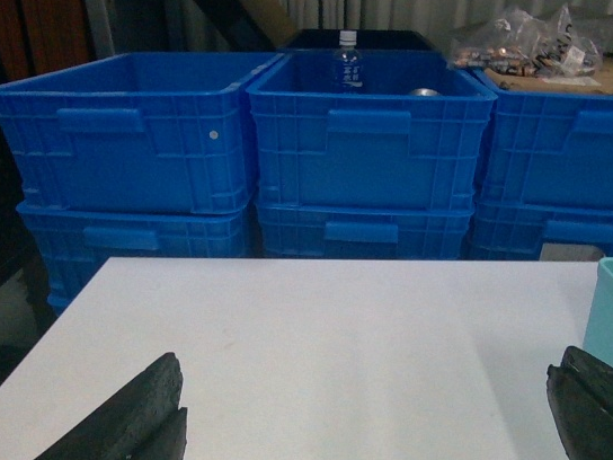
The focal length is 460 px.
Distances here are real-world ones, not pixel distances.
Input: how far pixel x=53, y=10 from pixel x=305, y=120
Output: Around 61 cm, point to point.
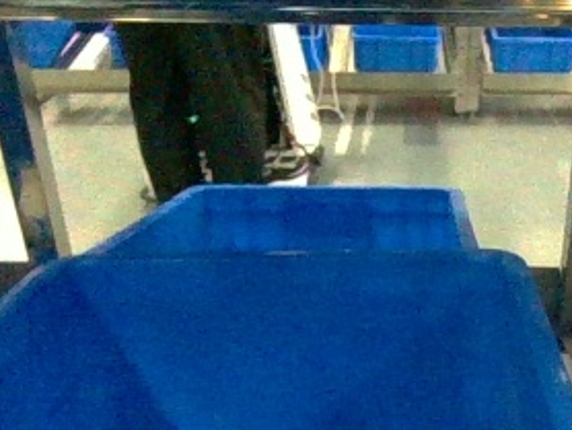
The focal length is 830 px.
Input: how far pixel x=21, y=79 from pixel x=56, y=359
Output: Around 54 cm, point to point.
